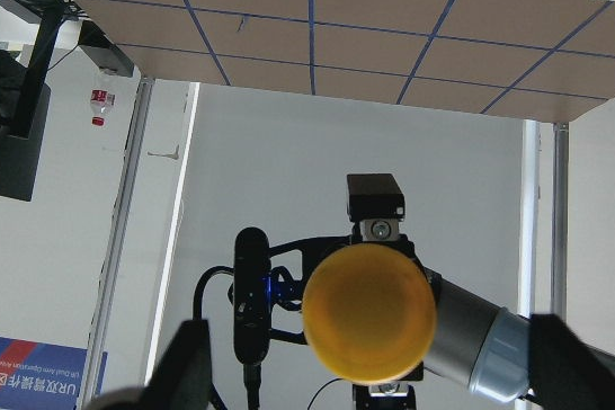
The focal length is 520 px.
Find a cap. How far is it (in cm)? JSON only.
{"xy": [368, 305], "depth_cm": 15.2}
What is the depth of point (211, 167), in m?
2.443
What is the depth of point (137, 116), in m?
1.411
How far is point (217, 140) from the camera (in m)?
2.465
